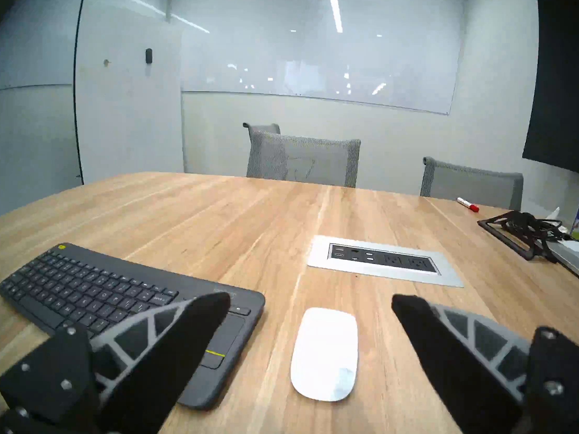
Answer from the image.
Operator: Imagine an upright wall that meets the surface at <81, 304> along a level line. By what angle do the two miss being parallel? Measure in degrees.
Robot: 84 deg
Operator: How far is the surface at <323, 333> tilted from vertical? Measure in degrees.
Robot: 85 deg
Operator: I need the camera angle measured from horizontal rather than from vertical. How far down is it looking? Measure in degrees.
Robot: 20 deg
